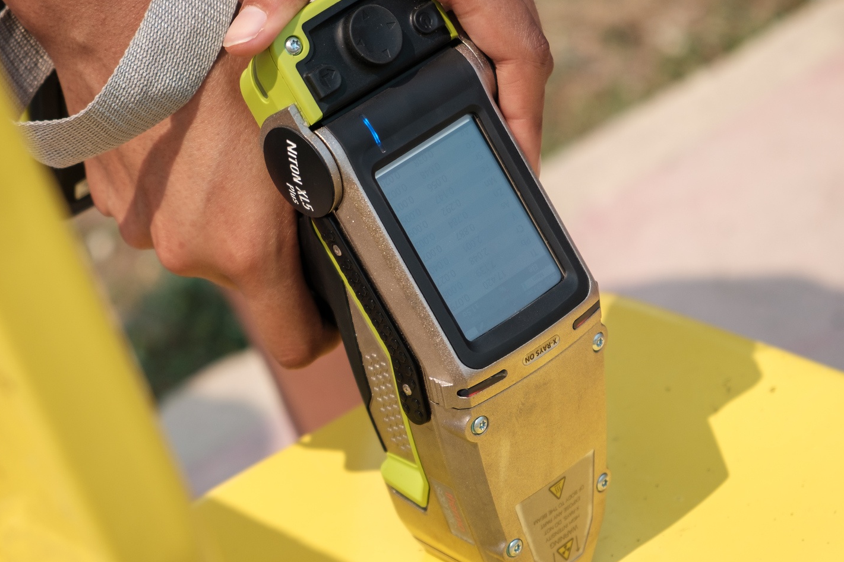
Q: How far into the scene is the black circular logo badge, counting from the camera? I need it in centimeters.
A: It's roughly 41.4 cm from the lens.
Q: Distance, the strap loop at (147, 53) to the handheld xrf analyzer at (440, 279)? I need it in centimeters.
A: Around 11.8 cm, point to point.
Q: How far into the scene is the handheld xrf analyzer, counting from the camera? I need it in centimeters.
A: Maybe 41.6 cm.
Q: Find which of the point at (103, 464) and the strap loop lies farther from the camera.
A: The strap loop, it's more distant.
Q: distance from the point at (135, 310) to the point at (103, 464)? I need it in centimeters.
A: My estimate is 74.8 cm.
